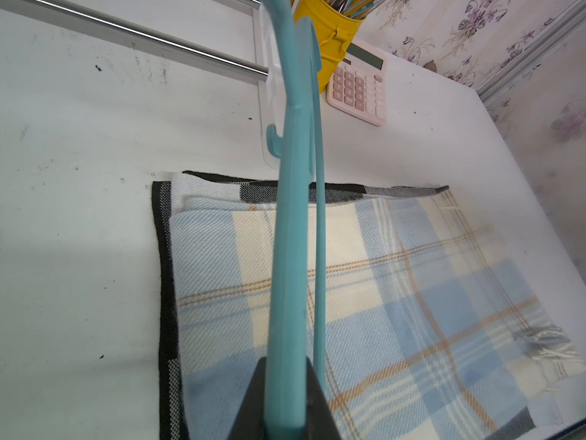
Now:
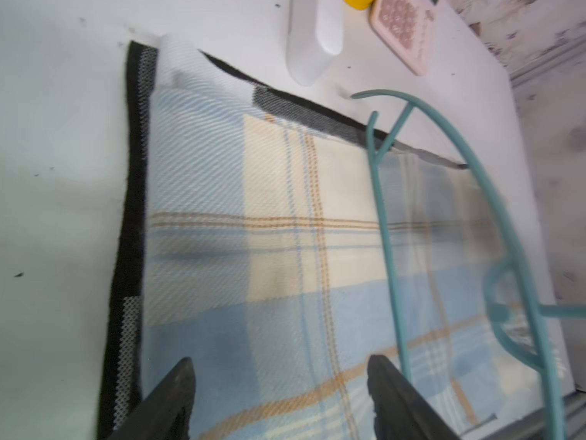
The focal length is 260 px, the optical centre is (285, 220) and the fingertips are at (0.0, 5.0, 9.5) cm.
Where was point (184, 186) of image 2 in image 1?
[197, 275]
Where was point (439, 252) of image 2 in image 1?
[423, 273]
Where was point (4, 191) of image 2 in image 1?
[86, 303]
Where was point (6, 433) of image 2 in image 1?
out of view
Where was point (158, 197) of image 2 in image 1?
[181, 286]
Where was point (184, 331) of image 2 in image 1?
[210, 377]
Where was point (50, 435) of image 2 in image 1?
out of view
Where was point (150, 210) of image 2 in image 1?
[177, 296]
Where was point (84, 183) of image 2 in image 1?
[133, 285]
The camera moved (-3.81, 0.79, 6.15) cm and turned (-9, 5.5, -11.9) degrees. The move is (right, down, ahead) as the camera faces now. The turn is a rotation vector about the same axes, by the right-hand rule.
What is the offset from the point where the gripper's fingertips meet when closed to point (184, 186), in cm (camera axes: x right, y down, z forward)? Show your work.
Same point in image 1: (197, 275)
Lens distortion: small, but non-square pixels can throw off triangulation
Depth by eye ≈ 13.7 cm
Right of the camera = (x - centre x) * depth / focal length = (184 - 285) * 13.7 / 260 = -5.3 cm
Down from the camera = (y - centre y) * depth / focal length = (186 - 220) * 13.7 / 260 = -1.8 cm
From the fingertips = (right, down, depth) - fingertips = (-5.3, -1.8, 13.7) - (0.0, 5.0, 9.5) = (-5.3, -6.8, 4.2) cm
If I closed now, would that point be between the fingertips? no
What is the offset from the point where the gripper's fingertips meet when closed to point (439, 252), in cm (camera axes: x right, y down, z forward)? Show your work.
Same point in image 1: (423, 273)
Lens distortion: small
Without the rotation = (423, 273) rotated by (9, -5.5, 11.9) degrees = (381, 253)
Parallax in x = 381 - 439 = -58 px
Pixels from centre = 381 - 285 = 96 px
Depth = (focal length * move right - pixels from centre * move ahead) / parallax = (260 * (-3.81) - 96 * 6.15) / (-58) = (-990.6 - 590.4) / (-58) = -1581 / (-58) = 27.3 cm
Right of the camera ≈ 16.2 cm
Down from the camera ≈ 3.1 cm
From the fingertips = (right, down, depth) - fingertips = (16.2, 3.1, 27.3) - (0.0, 5.0, 9.5) = (16.2, -1.9, 17.8) cm
If I closed now, would that point be between the fingertips? no
